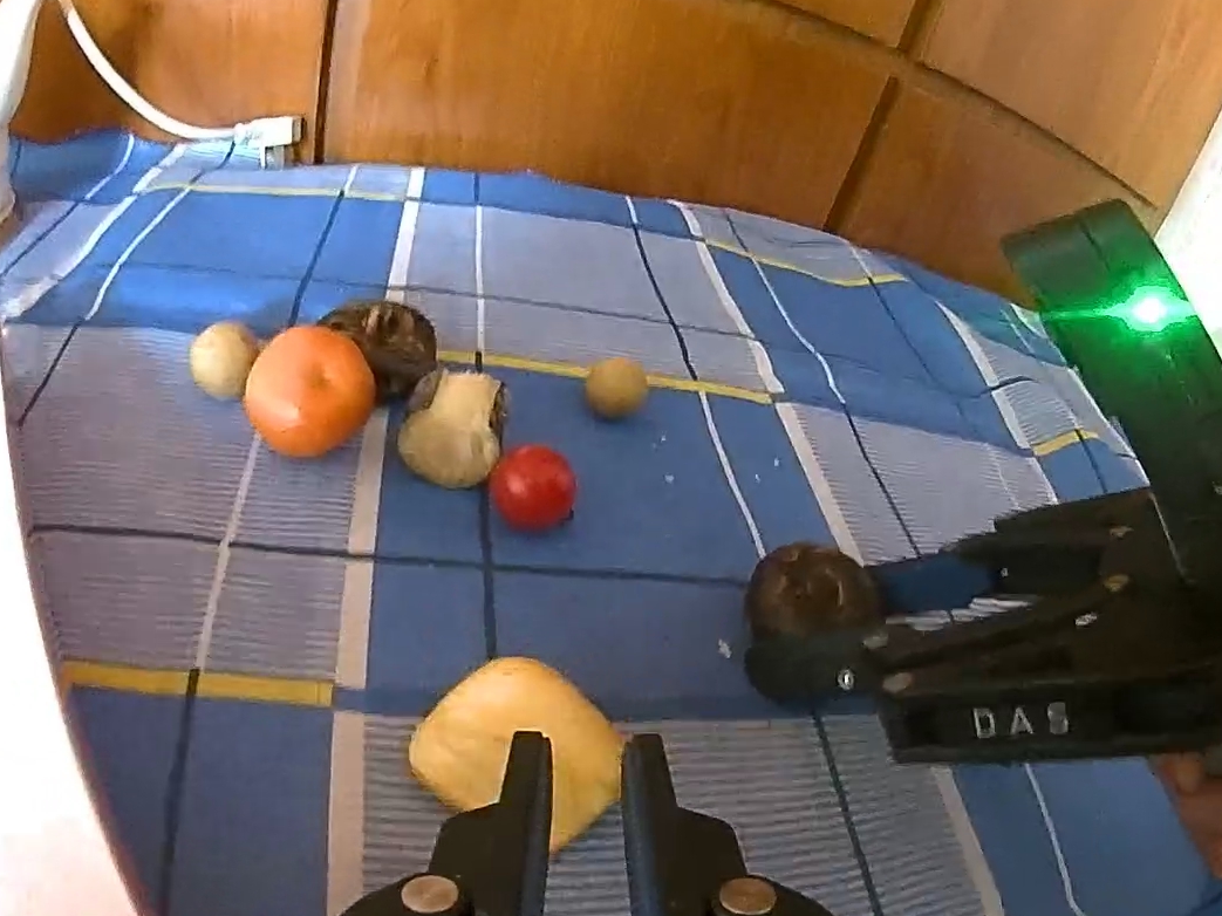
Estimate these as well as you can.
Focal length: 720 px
Prompt: Quick check: width of the red tomato at (531, 485) (meters)?
Response: Approximately 0.026 metres.

Prompt: Out of the red tomato at (531, 485) and the pale cut fruit at (459, 744), which one is the farther away?
Response: The red tomato.

